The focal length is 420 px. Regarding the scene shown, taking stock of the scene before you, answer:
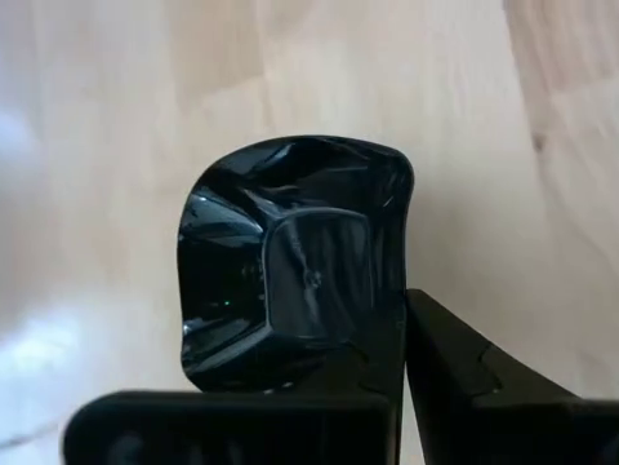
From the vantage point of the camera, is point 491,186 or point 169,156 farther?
point 169,156

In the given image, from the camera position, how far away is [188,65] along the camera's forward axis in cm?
19.6

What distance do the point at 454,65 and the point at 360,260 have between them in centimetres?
8.3

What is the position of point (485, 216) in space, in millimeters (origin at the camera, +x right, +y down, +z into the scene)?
(60, -5, 136)

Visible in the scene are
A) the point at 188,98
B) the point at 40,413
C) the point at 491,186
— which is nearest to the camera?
the point at 491,186

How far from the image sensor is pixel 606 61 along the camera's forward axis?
12.2 centimetres

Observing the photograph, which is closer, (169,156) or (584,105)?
(584,105)

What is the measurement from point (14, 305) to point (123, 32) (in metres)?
0.16

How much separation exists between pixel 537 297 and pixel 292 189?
86mm

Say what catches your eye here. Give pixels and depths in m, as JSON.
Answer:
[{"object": "small glossy black plate", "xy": [295, 279], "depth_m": 0.115}]

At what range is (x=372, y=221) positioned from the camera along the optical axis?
11.0cm

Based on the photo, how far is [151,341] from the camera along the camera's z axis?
200mm

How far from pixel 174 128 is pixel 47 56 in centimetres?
10.3

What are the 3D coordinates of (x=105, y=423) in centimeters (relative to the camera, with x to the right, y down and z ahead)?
(-1.7, 1.6, 3.7)

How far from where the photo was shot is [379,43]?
15.5 cm

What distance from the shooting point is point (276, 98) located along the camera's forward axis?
0.17m

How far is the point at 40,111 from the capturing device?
0.24 meters

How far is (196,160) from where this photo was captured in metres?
0.19
